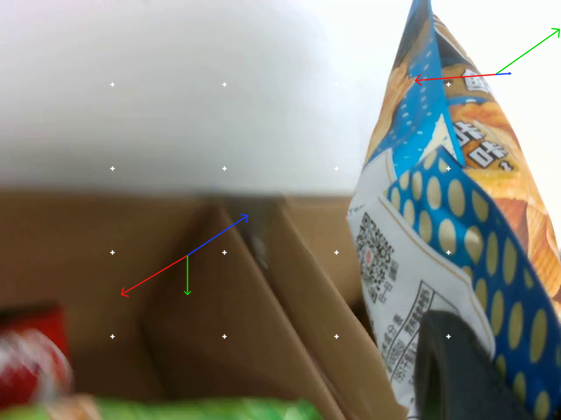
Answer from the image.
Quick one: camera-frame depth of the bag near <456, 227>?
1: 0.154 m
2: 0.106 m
2
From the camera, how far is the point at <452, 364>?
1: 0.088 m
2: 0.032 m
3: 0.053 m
1
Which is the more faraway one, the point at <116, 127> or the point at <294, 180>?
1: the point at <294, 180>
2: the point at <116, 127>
1
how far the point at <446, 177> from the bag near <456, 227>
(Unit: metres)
0.011 m
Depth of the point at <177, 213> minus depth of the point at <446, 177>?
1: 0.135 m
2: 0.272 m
2
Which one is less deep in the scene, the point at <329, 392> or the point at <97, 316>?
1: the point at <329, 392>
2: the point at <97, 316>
1
